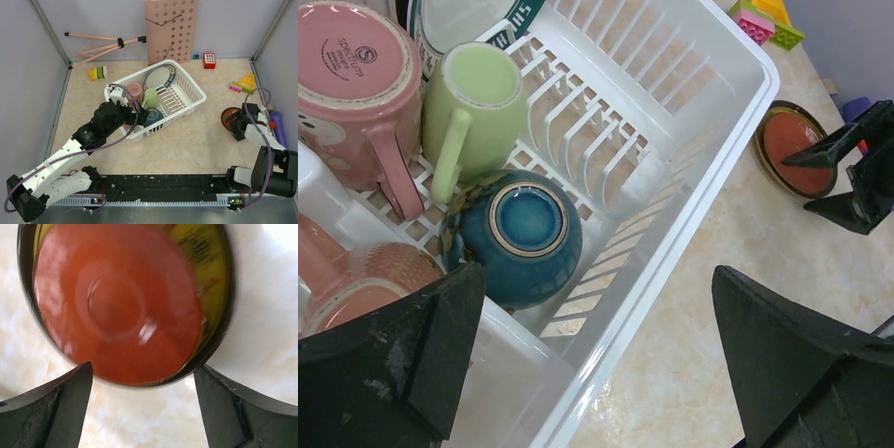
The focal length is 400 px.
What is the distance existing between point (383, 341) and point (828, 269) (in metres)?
0.579

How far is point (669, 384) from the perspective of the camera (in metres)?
0.397

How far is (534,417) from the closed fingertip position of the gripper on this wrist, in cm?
11.4

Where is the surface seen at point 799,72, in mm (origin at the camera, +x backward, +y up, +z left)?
(-651, 245, -331)

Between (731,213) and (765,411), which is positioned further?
(731,213)

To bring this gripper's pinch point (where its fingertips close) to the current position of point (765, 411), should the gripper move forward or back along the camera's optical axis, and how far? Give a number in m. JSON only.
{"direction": "back", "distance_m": 0.047}

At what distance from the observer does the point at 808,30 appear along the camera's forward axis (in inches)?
28.67

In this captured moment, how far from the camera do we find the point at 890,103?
0.448 metres

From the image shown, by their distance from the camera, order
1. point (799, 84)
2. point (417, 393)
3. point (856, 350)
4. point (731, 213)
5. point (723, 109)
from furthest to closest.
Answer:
1. point (799, 84)
2. point (731, 213)
3. point (723, 109)
4. point (417, 393)
5. point (856, 350)

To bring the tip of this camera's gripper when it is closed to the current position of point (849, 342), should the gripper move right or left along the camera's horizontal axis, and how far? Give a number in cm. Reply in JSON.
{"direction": "right", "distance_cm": 5.0}

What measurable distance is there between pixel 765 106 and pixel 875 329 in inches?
15.06

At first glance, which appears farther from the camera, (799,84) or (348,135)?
(799,84)

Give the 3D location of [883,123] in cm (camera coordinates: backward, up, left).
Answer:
(-45.2, 11.3, -32.6)

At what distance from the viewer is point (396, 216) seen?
0.333 m

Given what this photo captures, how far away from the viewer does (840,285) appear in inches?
21.13

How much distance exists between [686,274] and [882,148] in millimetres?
255

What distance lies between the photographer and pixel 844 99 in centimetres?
71.1

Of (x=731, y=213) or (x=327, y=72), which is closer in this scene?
(x=327, y=72)

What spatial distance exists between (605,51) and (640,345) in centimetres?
32.0

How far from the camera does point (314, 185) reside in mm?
237

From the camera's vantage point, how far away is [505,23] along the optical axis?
1.257 feet

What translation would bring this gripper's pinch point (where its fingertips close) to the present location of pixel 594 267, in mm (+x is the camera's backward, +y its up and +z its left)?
(-205, -19, 1)

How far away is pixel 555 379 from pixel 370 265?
0.391 ft

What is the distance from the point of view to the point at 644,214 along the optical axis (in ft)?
1.137

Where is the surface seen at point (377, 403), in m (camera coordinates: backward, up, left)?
(-0.079, -0.036, 0.043)

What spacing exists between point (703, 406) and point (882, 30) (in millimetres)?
646

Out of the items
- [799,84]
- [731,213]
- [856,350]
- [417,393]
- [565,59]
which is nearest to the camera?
[856,350]
